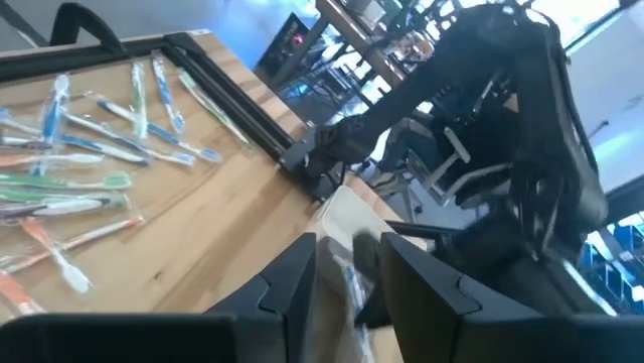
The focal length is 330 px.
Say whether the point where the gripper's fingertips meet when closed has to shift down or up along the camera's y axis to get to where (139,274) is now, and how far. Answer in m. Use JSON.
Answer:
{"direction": "down", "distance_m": 0.084}

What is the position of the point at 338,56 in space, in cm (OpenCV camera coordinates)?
(13.1, -115.6, 295.0)

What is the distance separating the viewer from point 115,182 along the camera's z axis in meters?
0.409

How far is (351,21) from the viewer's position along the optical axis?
5.546ft

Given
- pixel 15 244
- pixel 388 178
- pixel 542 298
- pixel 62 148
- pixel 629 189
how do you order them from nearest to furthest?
pixel 542 298, pixel 15 244, pixel 62 148, pixel 629 189, pixel 388 178

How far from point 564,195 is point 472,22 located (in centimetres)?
24.3

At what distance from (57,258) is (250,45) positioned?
8.501 feet

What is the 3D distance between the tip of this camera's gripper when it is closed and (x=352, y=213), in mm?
494

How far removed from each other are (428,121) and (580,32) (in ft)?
8.904

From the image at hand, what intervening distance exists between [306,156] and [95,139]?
35.4cm

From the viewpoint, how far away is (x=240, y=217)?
0.515m

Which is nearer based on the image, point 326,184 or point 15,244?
point 15,244

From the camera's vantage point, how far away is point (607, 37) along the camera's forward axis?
134.04 inches

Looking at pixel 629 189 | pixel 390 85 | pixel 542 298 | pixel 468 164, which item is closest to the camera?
pixel 542 298

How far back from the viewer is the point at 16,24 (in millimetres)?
1465

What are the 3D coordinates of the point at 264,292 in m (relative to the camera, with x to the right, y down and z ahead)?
(-0.012, 0.021, 0.064)

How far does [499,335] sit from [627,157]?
4751 mm

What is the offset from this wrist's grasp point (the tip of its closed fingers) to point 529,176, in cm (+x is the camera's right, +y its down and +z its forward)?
(17.5, -2.6, 18.1)

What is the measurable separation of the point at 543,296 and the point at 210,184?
0.446m

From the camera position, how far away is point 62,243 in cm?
33.8

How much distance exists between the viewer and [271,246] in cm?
52.0

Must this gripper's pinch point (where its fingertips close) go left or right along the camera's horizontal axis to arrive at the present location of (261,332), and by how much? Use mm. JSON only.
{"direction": "left", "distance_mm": 18}

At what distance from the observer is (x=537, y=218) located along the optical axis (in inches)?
10.78

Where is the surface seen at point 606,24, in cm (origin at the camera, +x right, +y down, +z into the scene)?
(294.4, -166.5, 336.6)

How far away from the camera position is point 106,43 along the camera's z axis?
511mm

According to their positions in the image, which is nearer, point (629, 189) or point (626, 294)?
point (629, 189)
